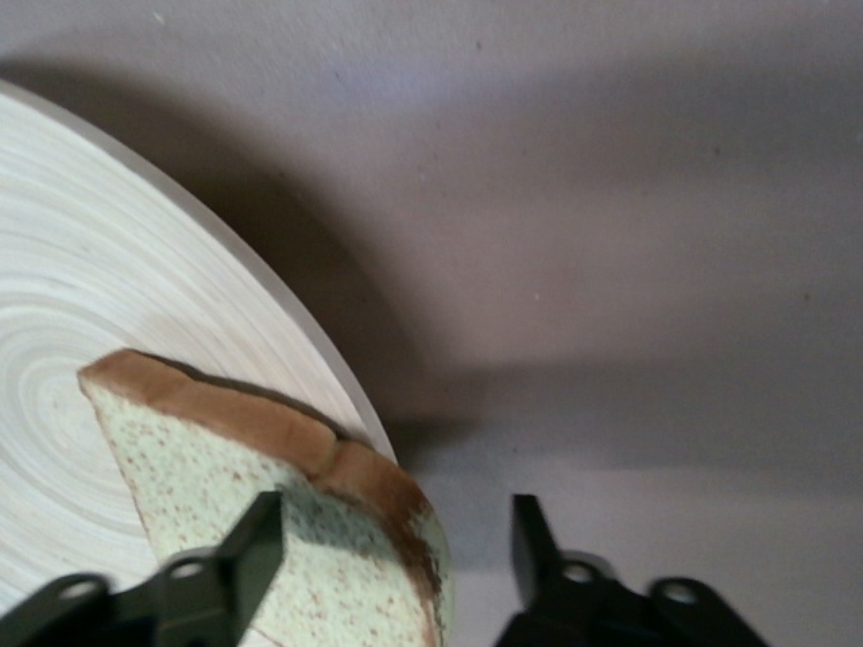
In the gripper's forward direction, the gap from the tips to the plate seen at (108, 310) measures 1 inch.
The side of the gripper that the bread seen at (216, 458) is on is the left.
With respect to the gripper tips, the lateral displacement of the plate seen at (108, 310) is 4 inches to the left.
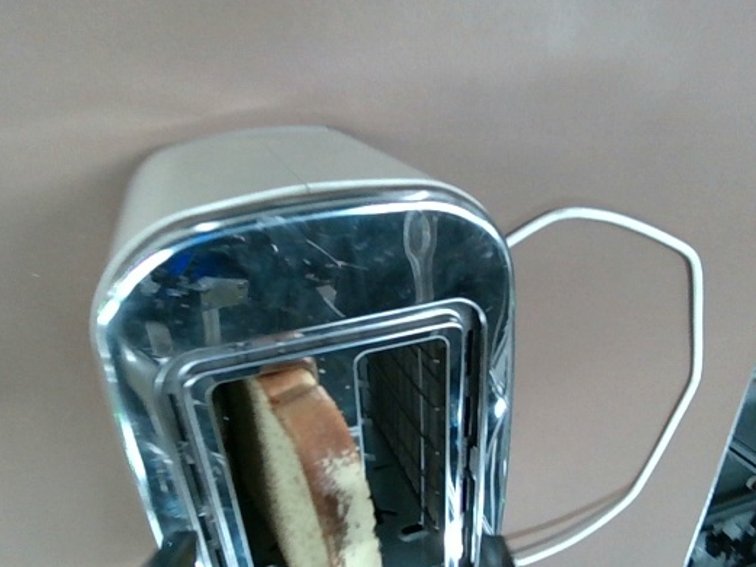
The side of the gripper that the bread seen at (311, 495) is on is the left.
